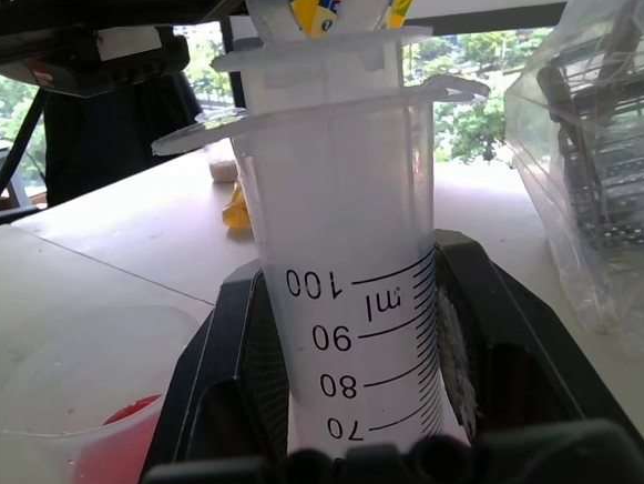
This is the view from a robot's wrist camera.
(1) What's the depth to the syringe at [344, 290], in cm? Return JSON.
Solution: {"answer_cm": 7.6}
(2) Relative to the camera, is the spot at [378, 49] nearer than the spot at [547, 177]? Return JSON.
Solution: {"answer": true}
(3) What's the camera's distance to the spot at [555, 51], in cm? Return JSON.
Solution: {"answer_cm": 29.6}
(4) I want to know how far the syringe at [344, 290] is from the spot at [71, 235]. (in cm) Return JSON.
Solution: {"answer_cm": 53.8}
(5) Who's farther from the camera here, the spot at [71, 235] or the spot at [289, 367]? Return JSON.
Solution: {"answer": "spot at [71, 235]"}
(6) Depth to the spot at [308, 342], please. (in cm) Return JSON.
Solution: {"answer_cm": 8.1}
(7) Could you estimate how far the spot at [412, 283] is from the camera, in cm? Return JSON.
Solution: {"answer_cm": 7.7}
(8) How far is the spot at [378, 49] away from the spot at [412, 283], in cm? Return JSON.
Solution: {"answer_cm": 3.9}
